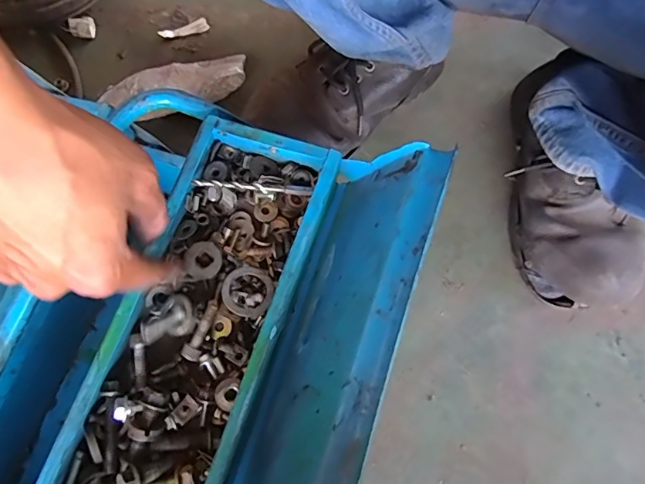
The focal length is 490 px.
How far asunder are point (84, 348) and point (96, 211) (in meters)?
0.325

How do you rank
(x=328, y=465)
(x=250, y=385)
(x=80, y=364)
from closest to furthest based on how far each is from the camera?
(x=328, y=465)
(x=250, y=385)
(x=80, y=364)

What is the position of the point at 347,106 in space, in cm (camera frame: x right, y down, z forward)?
(2.4, -13.8, 49.6)

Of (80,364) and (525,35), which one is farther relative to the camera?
(525,35)

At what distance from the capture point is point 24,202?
0.180 metres

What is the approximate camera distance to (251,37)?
23.30 inches

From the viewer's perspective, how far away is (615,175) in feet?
1.527

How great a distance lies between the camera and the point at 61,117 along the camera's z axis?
185mm

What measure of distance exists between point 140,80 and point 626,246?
20.84 inches

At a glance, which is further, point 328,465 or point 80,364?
point 80,364

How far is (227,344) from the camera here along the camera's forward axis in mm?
314

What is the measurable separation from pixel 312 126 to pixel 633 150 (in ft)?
0.856

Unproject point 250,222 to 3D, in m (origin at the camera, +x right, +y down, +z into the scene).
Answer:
(-0.054, -0.014, 0.355)

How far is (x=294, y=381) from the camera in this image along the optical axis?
29.5cm

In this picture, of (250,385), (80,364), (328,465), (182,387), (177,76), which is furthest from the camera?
(177,76)

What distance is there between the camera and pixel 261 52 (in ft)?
1.925

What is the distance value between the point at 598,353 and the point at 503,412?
11.4 cm

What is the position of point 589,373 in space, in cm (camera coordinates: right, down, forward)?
(25.3, 12.5, 49.7)

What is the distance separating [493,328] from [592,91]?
229 millimetres

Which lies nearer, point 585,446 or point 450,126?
point 585,446

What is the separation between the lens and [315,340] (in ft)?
0.979

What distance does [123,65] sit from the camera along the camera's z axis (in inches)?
22.30

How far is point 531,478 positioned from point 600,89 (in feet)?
1.113
